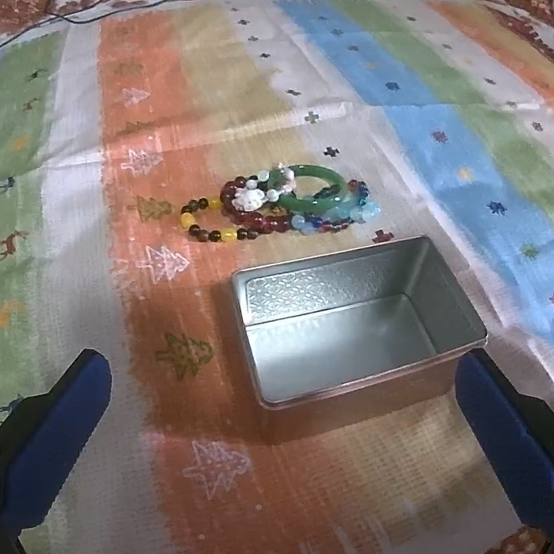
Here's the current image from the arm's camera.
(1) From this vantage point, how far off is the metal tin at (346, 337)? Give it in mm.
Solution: Approximately 300 millimeters
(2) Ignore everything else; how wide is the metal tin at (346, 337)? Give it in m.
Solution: Approximately 0.108 meters
